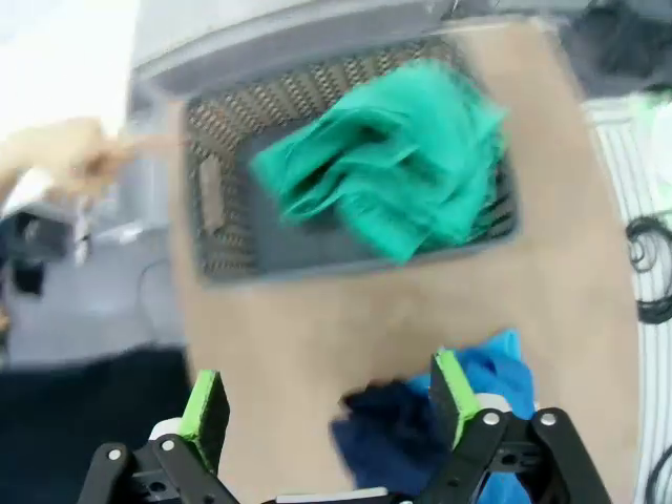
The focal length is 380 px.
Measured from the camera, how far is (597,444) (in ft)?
1.182

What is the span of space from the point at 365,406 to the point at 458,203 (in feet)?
0.736

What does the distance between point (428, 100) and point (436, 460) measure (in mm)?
310

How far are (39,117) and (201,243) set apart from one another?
0.665m

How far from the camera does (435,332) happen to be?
1.385 feet

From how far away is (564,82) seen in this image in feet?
1.345

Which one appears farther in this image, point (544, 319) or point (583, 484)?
point (544, 319)

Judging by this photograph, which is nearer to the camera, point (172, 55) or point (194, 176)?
point (194, 176)

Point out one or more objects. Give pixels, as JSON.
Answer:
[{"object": "grey mesh plastic basket", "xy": [211, 201]}]

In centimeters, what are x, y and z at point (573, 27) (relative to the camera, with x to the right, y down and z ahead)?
(106.4, -101.2, 123.3)

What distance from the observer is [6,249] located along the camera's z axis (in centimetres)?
142.0

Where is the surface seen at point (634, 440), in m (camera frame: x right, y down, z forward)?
(0.400, 0.248, 0.346)

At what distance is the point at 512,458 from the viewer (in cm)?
8.8

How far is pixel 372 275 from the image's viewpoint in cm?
44.4

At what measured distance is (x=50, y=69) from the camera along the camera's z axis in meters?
0.641

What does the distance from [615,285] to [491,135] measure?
0.262 m

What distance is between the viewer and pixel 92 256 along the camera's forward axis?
1.643m

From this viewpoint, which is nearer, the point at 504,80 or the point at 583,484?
the point at 583,484
